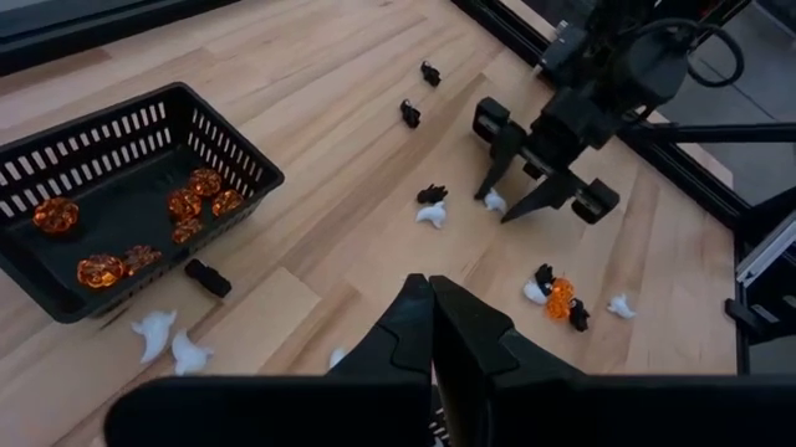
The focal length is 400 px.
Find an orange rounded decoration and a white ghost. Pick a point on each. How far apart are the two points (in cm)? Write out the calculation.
Orange rounded decoration: pixel (56, 211), depth ≈ 26.1 cm
White ghost: pixel (156, 323), depth ≈ 25.5 cm
Offset across the image ≈ 10.0 cm
Depth offset = 26.1 - 25.5 = 0.6 cm
Distance = sqrt(offset across the image^2 + depth offset^2) = sqrt(10.0^2 + 0.6^2) = 10.0 cm
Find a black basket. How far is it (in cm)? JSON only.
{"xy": [117, 157], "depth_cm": 28.9}
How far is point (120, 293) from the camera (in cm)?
22.3
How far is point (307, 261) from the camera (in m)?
0.327
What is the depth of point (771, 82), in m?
3.539
